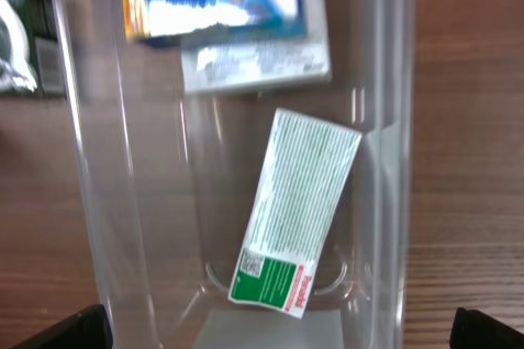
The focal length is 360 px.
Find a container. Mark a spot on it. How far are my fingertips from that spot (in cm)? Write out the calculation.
Where the fingertips would meet: pixel (289, 323), depth ~ 9.5 cm
Container: pixel (173, 146), depth ~ 24.3 cm
Ahead = object depth - fingertip depth = 24.3 - 9.5 = 14.8 cm
Right of the fingertips ~ -8.0 cm
Down from the fingertips ~ -6.7 cm
Straight-line distance = sqrt(ahead**2 + right**2 + down**2) = sqrt(14.8**2 + (-8.0)**2 + (-6.7)**2) = 18.1 cm
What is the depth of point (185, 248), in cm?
25.6
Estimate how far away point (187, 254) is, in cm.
25.7
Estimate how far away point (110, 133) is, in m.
0.246
